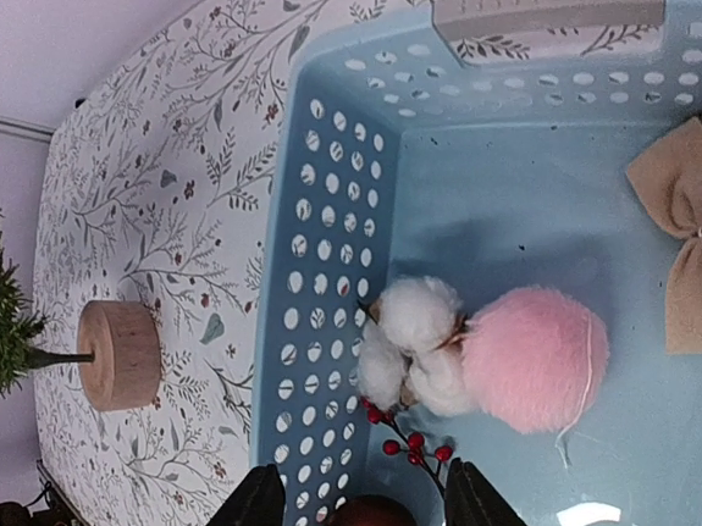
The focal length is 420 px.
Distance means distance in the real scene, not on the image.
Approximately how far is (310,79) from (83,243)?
1.595 feet

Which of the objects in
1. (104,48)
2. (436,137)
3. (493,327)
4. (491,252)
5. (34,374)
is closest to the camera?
(493,327)

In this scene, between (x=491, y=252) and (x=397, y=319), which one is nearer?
(x=397, y=319)

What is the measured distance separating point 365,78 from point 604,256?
0.131m

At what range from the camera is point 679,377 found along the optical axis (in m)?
0.134

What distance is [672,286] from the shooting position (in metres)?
0.133

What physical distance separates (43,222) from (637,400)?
900 mm

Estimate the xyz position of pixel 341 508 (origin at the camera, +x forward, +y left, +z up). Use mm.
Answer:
(179, 5, -120)

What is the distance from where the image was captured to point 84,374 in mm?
350

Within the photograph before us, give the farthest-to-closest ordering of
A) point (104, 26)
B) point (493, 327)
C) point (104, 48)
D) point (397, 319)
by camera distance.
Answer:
1. point (104, 48)
2. point (104, 26)
3. point (397, 319)
4. point (493, 327)

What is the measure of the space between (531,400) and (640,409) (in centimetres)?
6.0

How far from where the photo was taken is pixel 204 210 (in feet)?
1.069

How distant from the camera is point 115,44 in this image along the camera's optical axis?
48.6cm

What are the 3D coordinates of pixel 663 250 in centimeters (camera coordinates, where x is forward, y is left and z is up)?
(14.4, -13.4, 0.6)

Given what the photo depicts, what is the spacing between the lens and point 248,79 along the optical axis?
1.026ft

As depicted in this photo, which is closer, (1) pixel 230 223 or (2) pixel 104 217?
(1) pixel 230 223

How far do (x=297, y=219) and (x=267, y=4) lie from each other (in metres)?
0.259

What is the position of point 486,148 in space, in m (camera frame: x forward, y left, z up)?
(0.197, -0.068, 0.058)

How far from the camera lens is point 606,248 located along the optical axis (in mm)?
160

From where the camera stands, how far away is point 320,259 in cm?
18.1

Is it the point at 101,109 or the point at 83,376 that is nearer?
the point at 83,376

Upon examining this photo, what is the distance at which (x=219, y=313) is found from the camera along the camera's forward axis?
303mm
